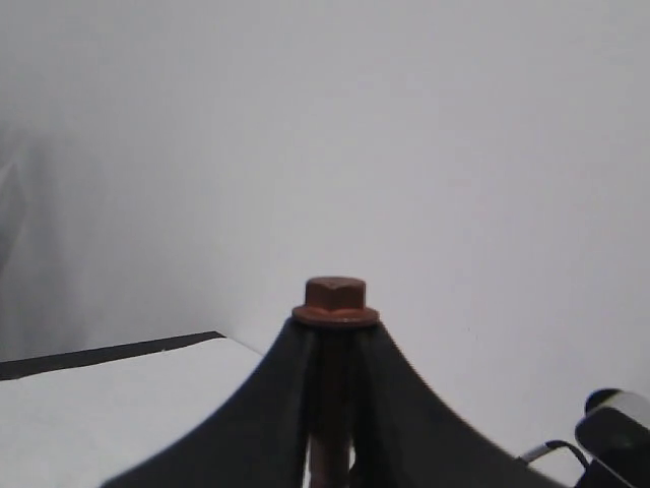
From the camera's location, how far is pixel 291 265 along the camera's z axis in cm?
80.5

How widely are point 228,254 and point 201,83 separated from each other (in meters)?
0.299

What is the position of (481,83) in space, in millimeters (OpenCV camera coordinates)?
(202, -179, 652)

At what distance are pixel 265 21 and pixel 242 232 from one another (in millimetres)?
343

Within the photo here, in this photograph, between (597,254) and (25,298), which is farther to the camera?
(25,298)

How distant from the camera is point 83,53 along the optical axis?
1004 mm

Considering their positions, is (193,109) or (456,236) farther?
(193,109)

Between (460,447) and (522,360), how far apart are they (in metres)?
0.639

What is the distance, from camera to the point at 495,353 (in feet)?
2.164

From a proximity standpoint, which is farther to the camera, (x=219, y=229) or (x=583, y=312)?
(x=219, y=229)

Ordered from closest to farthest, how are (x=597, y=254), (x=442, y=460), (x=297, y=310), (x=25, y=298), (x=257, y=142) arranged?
(x=442, y=460) → (x=297, y=310) → (x=597, y=254) → (x=257, y=142) → (x=25, y=298)

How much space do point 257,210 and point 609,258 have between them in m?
0.509

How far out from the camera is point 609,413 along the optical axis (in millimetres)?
193

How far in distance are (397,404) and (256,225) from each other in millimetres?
763

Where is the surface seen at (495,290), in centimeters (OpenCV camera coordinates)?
(22.0, 8.9, 65.6)

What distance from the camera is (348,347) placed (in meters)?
0.111

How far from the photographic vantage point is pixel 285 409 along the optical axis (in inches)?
3.09

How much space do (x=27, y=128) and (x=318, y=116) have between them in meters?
0.713

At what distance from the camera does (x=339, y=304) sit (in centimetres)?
11.6

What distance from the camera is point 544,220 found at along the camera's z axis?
623mm

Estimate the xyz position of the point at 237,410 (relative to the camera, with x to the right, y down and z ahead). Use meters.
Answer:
(-0.014, 0.029, 0.077)

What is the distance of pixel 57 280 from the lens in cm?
106.8

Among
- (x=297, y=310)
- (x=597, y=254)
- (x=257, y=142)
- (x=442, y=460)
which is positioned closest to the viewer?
(x=442, y=460)
